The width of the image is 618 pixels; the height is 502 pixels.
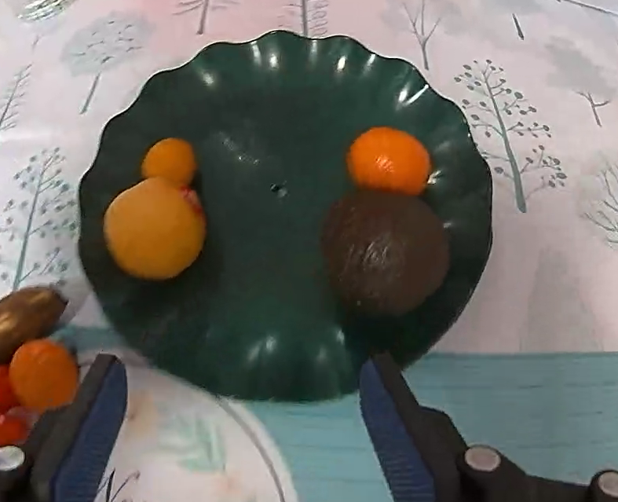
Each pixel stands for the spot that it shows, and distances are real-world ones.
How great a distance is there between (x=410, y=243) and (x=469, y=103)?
0.524 ft

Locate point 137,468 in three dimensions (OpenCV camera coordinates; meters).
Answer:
(-0.088, 0.118, 0.226)

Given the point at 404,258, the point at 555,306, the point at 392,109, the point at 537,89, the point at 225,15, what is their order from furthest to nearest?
1. the point at 225,15
2. the point at 537,89
3. the point at 392,109
4. the point at 555,306
5. the point at 404,258

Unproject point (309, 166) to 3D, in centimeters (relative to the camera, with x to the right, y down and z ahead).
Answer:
(0.0, -5.1, 28.9)

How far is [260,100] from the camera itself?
0.309 meters

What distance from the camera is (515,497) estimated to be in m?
0.069

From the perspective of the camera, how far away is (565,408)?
0.235 m

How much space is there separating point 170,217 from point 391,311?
11.6cm

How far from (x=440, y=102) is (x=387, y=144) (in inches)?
2.64

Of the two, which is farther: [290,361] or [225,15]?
[225,15]

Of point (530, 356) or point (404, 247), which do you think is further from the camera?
point (530, 356)

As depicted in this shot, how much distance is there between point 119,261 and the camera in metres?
0.237

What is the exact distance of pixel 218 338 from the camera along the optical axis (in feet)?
0.808

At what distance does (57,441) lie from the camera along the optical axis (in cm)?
7.7

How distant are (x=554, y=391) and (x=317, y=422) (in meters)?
0.135

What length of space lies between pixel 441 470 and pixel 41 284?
0.272m

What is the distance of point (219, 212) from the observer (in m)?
0.279

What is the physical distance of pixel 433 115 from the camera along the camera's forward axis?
287mm

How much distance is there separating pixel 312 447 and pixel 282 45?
25.5cm

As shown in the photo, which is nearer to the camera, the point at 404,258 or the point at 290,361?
the point at 404,258

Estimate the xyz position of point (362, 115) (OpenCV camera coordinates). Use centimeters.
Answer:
(3.6, -8.7, 30.1)

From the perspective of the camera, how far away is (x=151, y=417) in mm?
238

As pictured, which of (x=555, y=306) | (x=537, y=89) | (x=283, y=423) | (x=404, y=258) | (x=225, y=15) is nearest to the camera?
(x=404, y=258)
